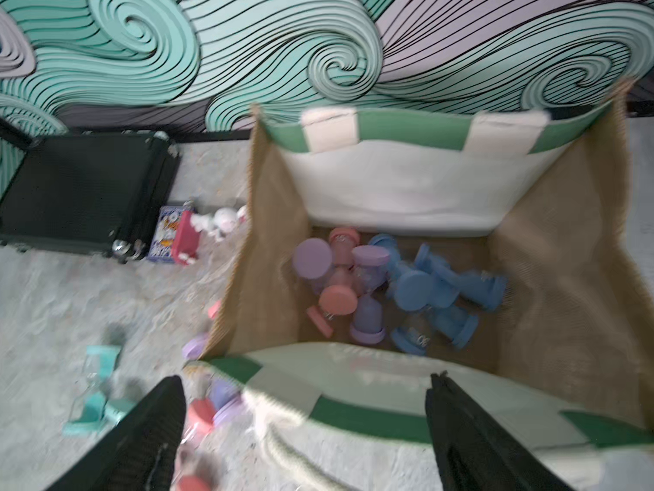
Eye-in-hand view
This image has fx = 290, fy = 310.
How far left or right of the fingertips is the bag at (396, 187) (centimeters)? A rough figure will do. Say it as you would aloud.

right by nine centimetres

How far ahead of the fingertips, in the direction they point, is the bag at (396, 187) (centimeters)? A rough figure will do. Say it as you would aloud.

twenty-one centimetres

